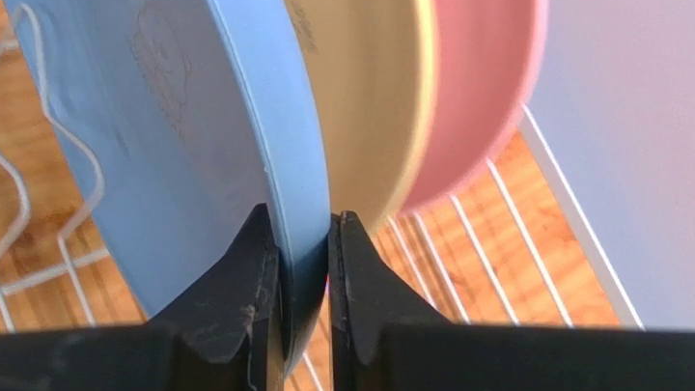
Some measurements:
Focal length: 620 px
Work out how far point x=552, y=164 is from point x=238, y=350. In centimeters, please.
The 3D distance between point x=552, y=164 and point x=238, y=350 comes to 46.7 centimetres.
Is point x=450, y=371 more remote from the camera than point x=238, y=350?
No
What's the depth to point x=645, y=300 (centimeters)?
From where the picture was taken, point x=645, y=300 is about 51.9 centimetres away.
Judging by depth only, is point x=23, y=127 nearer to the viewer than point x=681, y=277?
Yes
